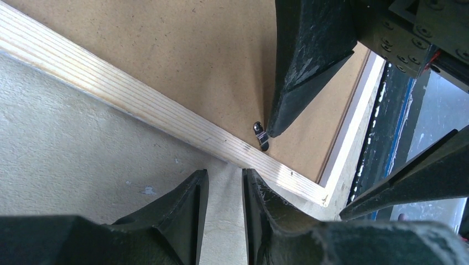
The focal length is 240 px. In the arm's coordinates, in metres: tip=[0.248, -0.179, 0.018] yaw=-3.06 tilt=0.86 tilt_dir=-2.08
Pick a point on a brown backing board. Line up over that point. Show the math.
Brown backing board: pixel (192, 46)
Spot straight below the gripper: (217, 170)
Error right in the image ~ -0.020 m
Error up in the image ~ 0.075 m
Image right, in the arm's axes = (cos(yaw), sin(yaw)) = (cos(-3.06), sin(-3.06)) = (-0.997, -0.082)
Image up, in the arm's axes = (-sin(yaw), cos(yaw)) = (0.082, -0.997)
Move = error right * image right + error up * image up = -0.020 * (-0.997, -0.082) + 0.075 * (0.082, -0.997) = (0.026, -0.073) m
Target = tip + move = (0.248, -0.179) + (0.026, -0.073) = (0.274, -0.252) m
Length of the move = sqrt(0.026**2 + (-0.073)**2) = 0.077 m
Lined up to begin with (within 0.02 m)? 0.077 >= 0.02, so no
